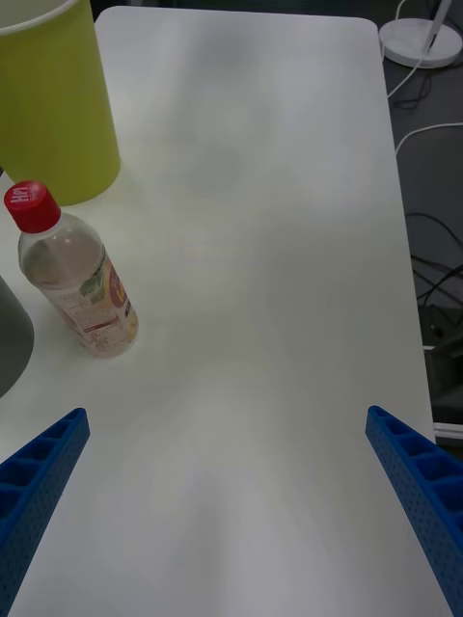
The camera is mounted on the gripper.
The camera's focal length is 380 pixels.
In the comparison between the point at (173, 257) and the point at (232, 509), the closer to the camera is the point at (232, 509).
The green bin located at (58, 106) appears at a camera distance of 16.6 inches.
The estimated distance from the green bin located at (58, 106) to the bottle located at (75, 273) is 9.7 inches.
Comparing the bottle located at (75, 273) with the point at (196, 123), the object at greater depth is the point at (196, 123).
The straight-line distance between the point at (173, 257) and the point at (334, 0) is 116.0 inches.
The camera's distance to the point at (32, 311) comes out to 18.1 inches.
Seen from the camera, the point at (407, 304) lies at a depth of 17.8 inches.
